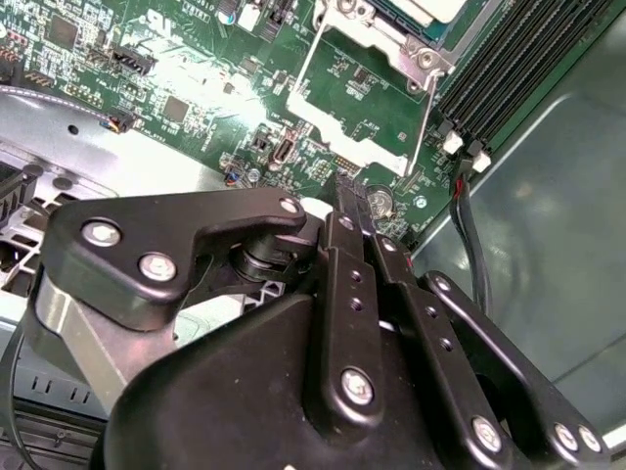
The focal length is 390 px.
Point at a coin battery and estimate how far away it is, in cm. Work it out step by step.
Position in the image: (379, 203)
Opposite edges: (377, 185), (385, 218)
Span in pixels = √((385 − 377)² + (218 − 185)²) = 34 px
Physical span ≈ 2.1 cm
Distance = focal length × physical span ÷ span in pixels = 390 × 2.1 ÷ 34 = 24.1 cm
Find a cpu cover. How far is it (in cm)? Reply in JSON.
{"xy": [391, 47], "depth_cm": 18.1}
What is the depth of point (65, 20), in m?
0.177
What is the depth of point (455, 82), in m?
0.194
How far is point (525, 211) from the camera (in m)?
0.185
